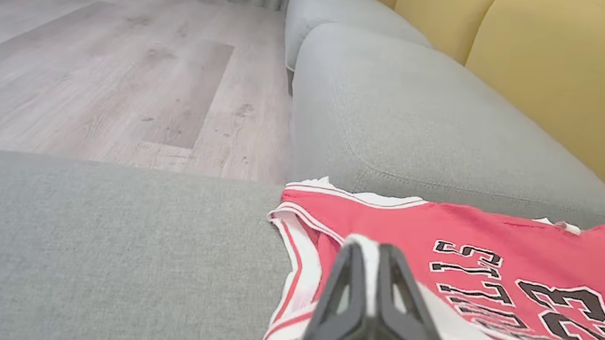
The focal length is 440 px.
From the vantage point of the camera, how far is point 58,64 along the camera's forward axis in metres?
1.608

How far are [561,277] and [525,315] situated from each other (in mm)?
93

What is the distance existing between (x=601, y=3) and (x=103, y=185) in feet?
3.930

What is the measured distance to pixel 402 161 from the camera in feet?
2.095

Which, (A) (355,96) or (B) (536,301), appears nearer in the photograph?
(B) (536,301)

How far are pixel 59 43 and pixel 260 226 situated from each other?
174.5 cm

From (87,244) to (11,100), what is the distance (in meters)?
1.201

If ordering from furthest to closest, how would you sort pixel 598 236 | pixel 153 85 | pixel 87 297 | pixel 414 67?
pixel 153 85
pixel 414 67
pixel 598 236
pixel 87 297

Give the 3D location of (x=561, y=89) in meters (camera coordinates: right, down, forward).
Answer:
(0.649, -0.209, 1.037)

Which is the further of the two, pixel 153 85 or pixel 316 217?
pixel 153 85

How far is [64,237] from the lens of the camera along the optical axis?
0.313 meters

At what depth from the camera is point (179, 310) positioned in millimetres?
265

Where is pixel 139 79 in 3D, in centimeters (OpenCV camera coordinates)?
(-55.4, -30.7, 163.9)

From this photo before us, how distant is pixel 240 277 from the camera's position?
29.9 cm

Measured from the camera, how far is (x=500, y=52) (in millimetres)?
1385

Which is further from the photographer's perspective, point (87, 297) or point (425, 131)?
point (425, 131)

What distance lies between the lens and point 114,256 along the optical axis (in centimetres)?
30.2

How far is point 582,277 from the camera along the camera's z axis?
1.171 ft

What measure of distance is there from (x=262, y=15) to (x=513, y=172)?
2.812 m

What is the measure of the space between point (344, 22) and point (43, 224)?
1.450 metres

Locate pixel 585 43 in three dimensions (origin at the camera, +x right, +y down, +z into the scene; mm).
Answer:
(680, -310, 994)

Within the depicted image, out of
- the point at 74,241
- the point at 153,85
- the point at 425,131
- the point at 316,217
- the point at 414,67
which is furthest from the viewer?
the point at 153,85

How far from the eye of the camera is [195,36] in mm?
2319
